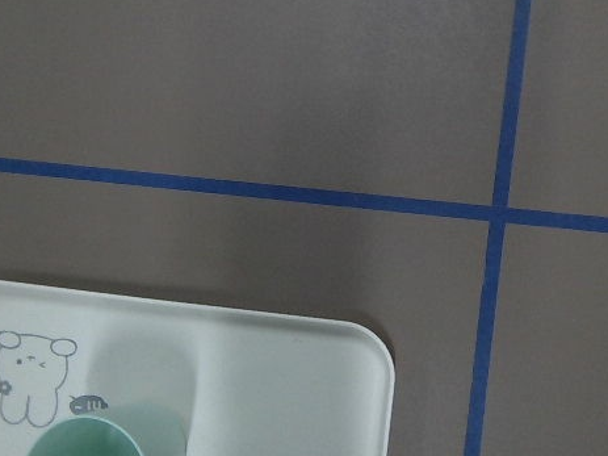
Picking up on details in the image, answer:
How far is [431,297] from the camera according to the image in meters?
0.37

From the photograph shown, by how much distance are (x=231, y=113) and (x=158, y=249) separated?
0.10 m

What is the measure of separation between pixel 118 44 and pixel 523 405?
1.110 ft

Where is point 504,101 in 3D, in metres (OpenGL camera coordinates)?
(0.122, 0.077, -0.365)

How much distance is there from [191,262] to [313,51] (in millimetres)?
152

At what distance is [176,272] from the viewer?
0.38m

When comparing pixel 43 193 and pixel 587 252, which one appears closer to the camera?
pixel 587 252

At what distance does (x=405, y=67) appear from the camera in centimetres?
37.2

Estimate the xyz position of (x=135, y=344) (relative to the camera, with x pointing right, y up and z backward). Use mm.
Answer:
(-106, -74, -384)

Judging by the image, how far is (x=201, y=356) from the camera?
380 mm

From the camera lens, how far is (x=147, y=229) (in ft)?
1.27

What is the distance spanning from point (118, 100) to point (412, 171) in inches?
7.56

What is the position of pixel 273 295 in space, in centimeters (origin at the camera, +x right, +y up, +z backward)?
(-1.9, -4.2, -37.8)

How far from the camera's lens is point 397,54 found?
37.3 cm

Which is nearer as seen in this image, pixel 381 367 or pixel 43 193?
pixel 381 367

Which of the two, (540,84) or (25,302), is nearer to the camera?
(540,84)

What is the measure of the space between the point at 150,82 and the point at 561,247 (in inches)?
10.83

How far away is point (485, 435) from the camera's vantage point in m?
0.36

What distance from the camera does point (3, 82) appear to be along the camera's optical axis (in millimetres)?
399

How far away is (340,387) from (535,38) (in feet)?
0.80

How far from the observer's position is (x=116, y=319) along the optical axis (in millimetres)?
386
